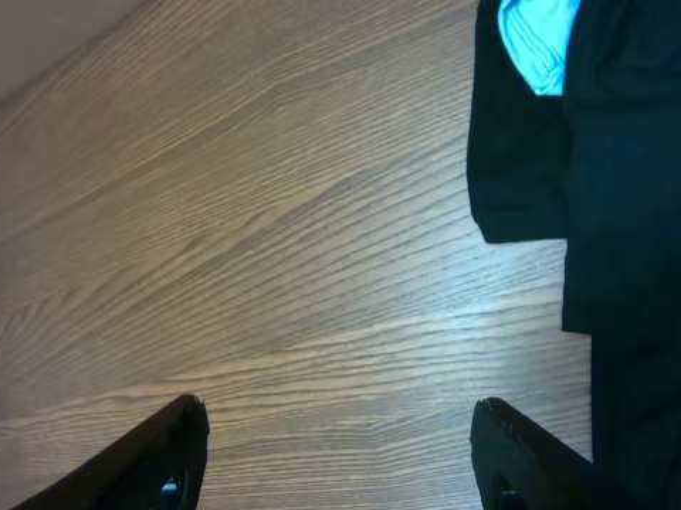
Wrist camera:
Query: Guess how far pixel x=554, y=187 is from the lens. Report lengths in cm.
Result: About 29.5 cm
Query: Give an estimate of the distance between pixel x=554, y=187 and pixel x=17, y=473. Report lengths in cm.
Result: About 64.5 cm
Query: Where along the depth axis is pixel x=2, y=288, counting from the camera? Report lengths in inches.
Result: About 21.8 in
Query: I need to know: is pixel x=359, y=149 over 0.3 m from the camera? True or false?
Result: True
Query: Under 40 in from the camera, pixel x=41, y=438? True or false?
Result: True
